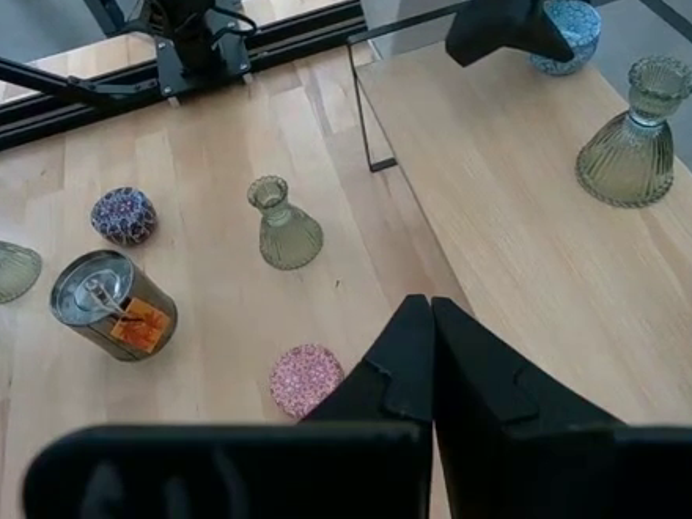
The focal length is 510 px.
How much is the width of the blue patterned candle holder seen at 123,214, in metres? Round it. Answer: 0.07
